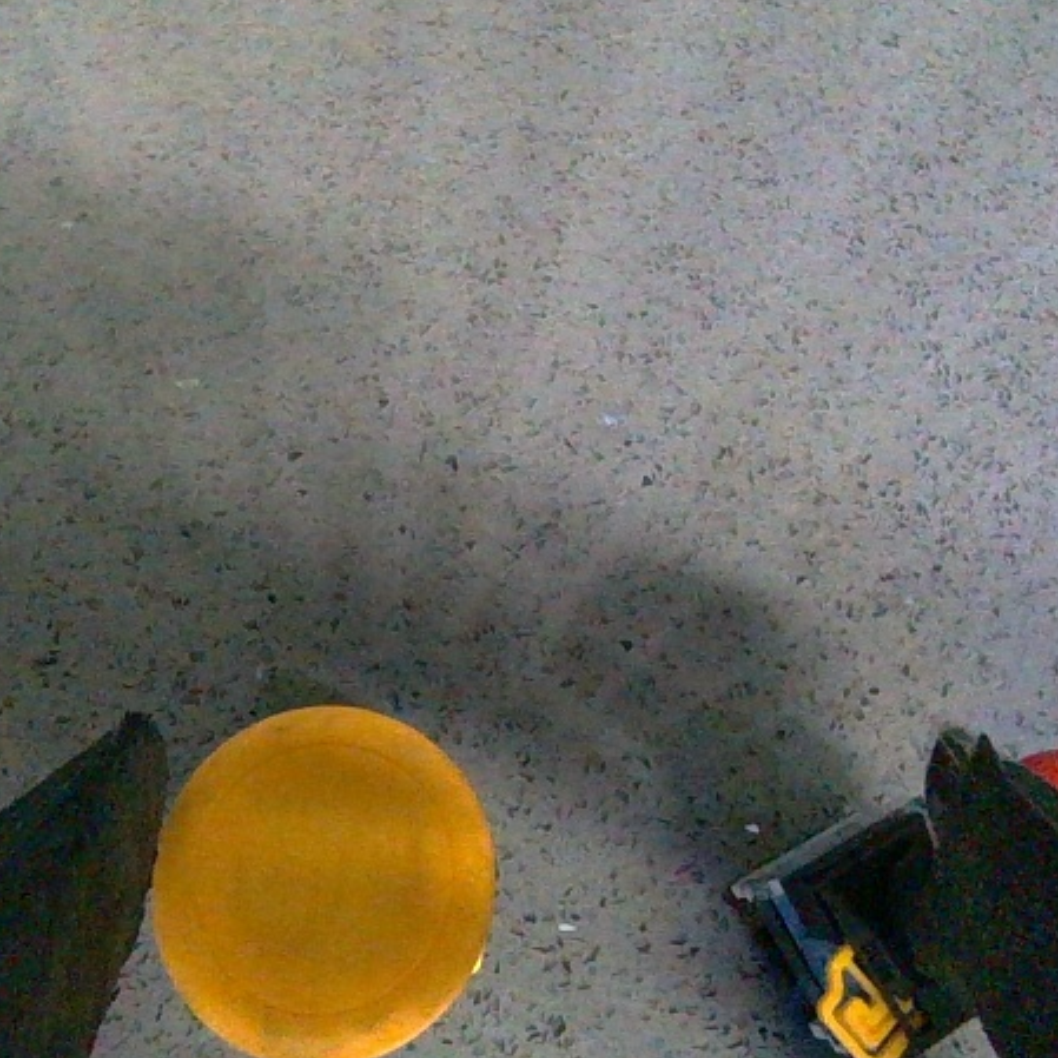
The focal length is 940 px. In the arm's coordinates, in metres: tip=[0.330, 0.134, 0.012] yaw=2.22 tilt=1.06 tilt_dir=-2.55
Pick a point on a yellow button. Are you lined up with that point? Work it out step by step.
Yellow button: pixel (326, 884)
Where the gripper would land if lowered vertically: (440, 899)
Offset right in the picture ≈ -0.021 m
Offset up in the picture ≈ -0.013 m
Picture right, in the arm's axes = (cos(yaw), sin(yaw)) = (cos(2.22), sin(2.22)) = (-0.605, 0.797)
Picture up, in the arm's axes = (-sin(yaw), cos(yaw)) = (-0.797, -0.605)
Move = offset right × picture right + offset up × picture up = -0.021 × (-0.605, 0.797) + (-0.013) × (-0.797, -0.605) = (0.023, -0.009) m
New position = tip + move = (0.330, 0.134) + (0.023, -0.009) = (0.353, 0.125) m
Distance to move = √(0.023² + (-0.009)²) = 0.025 m
Lined up (within 0.02 m)? 0.025 ≥ 0.02, so no
